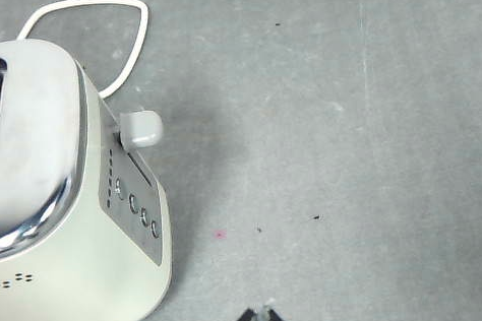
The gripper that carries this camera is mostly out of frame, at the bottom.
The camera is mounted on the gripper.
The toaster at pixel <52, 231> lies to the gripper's left.
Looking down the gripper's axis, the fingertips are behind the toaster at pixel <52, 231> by 11 cm.
